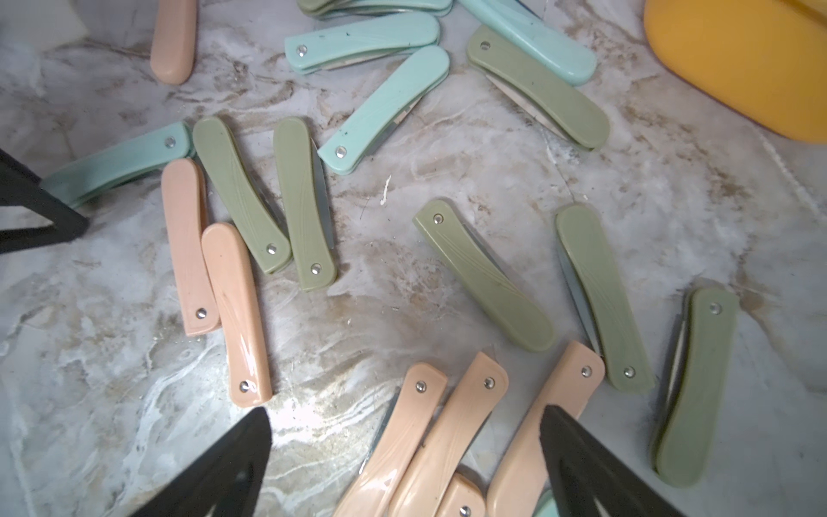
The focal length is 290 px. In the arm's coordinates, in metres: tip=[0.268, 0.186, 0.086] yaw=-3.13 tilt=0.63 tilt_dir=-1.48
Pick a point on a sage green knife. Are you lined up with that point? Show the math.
Sage green knife: at (268, 244)
Going straight down, the gripper lands at: (415, 376)
Error right in the image ≈ -0.086 m
Error up in the image ≈ 0.068 m
Image right, in the arm's axes = (cos(yaw), sin(yaw)) = (cos(-3.13), sin(-3.13)) = (-1.000, -0.012)
Image up, in the arm's axes = (-sin(yaw), cos(yaw)) = (0.012, -1.000)
Move = error right × image right + error up × image up = -0.086 × (-1.000, -0.012) + 0.068 × (0.012, -1.000) = (0.087, -0.067) m
Target = tip + move = (0.268, 0.186) + (0.087, -0.067) = (0.355, 0.119) m
Length of the move = √(0.087² + (-0.067)²) = 0.110 m
Lined up (within 0.02 m)? 0.110 ≥ 0.02, so no
